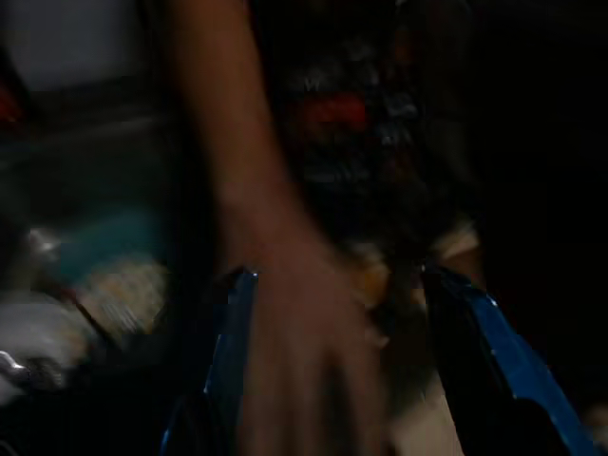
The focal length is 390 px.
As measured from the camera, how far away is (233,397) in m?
0.075

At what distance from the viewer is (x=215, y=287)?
87 millimetres

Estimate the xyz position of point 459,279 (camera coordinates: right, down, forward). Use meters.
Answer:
(0.035, 0.013, 0.090)

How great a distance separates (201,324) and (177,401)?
17 millimetres

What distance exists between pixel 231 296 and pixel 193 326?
0.014m

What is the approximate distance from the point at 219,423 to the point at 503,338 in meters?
0.054

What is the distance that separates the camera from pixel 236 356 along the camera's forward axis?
0.080m

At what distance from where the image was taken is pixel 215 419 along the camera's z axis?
2.66 inches

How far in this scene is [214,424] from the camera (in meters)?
0.068

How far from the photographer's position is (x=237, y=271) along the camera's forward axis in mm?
98

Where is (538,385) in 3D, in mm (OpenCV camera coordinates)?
(38, 27, 64)

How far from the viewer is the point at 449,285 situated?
90mm

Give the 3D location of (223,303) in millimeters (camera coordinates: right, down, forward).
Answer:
(-18, 17, 84)

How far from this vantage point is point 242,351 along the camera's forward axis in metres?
0.086

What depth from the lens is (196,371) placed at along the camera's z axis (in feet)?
0.219
